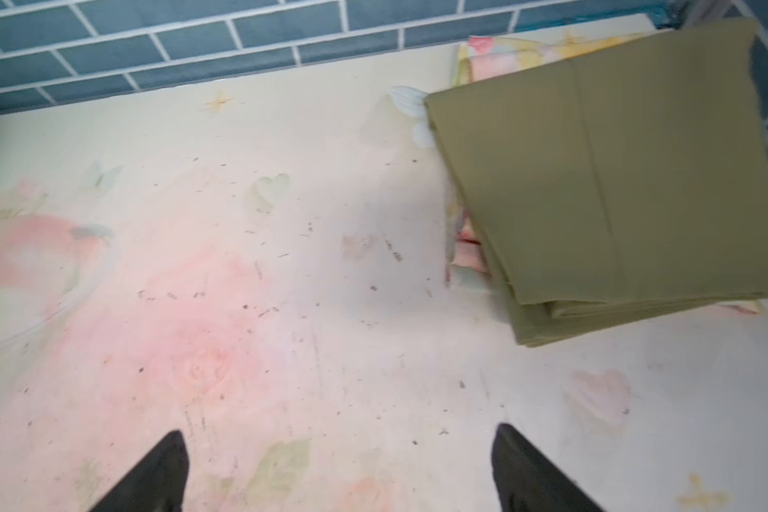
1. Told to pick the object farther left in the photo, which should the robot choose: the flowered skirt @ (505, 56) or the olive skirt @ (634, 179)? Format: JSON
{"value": "the flowered skirt"}
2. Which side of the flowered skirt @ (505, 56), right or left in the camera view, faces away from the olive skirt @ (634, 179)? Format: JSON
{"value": "left"}
